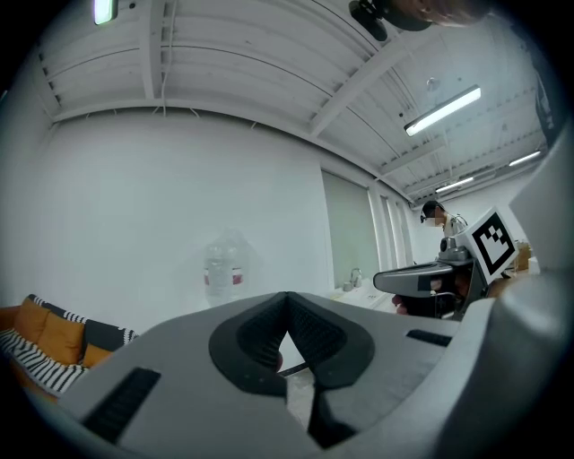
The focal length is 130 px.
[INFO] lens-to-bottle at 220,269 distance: 0.72 metres
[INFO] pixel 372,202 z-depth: 2.55 metres
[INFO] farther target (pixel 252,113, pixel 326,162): pixel 326,162
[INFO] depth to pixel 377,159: 2.15 metres
